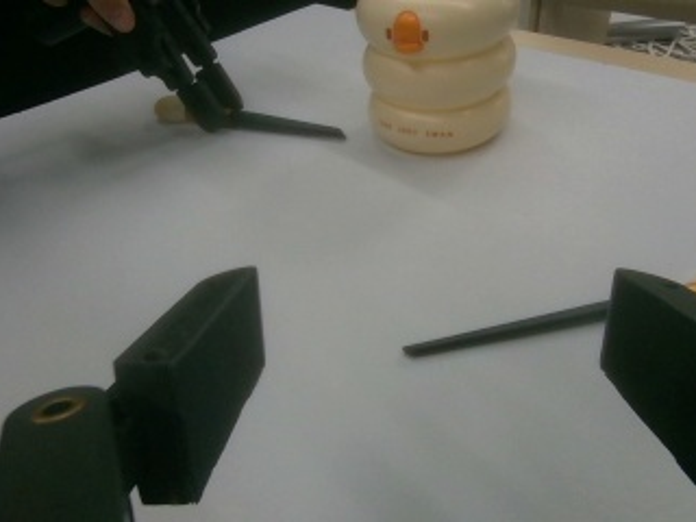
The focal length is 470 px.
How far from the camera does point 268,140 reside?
0.37 metres

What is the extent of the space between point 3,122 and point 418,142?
1.270ft

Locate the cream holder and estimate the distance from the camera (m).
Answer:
(440, 75), 0.278 m

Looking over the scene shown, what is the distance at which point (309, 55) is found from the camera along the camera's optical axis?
49.2 centimetres

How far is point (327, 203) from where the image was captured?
11.81 inches

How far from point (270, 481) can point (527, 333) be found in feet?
0.40

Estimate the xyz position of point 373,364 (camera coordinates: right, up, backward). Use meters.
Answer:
(0.011, -0.045, -0.207)

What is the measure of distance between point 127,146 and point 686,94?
1.449 ft

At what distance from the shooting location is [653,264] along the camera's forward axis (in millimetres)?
225

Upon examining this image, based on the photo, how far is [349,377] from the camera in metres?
0.20

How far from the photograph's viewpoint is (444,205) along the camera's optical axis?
28.3cm

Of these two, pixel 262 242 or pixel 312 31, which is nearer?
pixel 262 242

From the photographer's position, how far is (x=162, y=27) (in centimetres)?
34.3

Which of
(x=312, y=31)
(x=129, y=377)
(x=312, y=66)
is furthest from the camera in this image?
(x=312, y=31)

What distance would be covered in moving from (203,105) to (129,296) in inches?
7.12

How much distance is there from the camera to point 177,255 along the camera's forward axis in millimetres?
282

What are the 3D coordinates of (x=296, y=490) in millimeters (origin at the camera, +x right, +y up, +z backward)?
(-18, -83, -172)

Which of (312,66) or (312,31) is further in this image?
(312,31)
